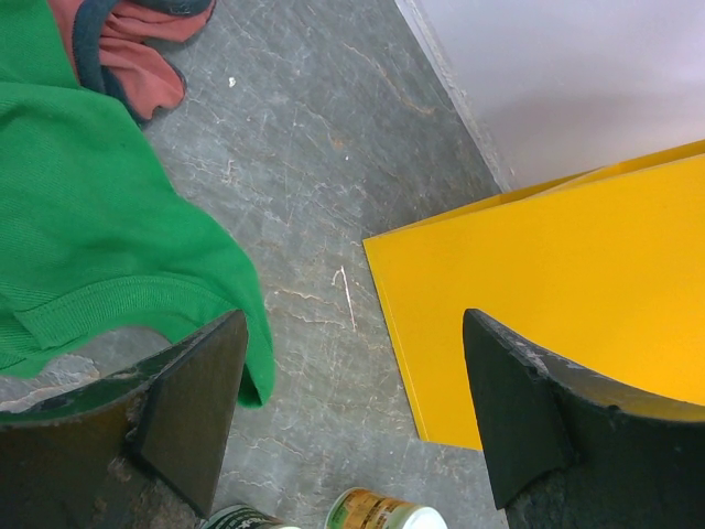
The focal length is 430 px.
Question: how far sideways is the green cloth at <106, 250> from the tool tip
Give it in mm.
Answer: My estimate is 149 mm left.

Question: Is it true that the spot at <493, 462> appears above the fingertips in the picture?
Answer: No.

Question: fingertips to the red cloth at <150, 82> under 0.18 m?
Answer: no

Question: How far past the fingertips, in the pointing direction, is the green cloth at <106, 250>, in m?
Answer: That'd be 0.091 m.

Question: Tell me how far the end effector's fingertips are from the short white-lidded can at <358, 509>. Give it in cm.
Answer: 30.0 cm from the fingertips.

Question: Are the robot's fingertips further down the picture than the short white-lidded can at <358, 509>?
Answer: No.

